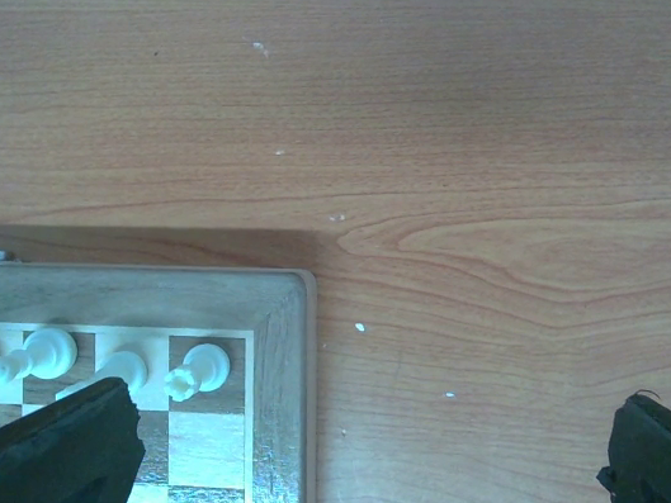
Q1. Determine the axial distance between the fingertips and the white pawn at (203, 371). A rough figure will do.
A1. Something like 7 cm.

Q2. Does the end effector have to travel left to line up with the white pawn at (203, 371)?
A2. yes

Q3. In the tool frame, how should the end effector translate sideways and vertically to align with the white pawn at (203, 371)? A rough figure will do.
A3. It's 6 cm left and 5 cm down in the gripper's frame.

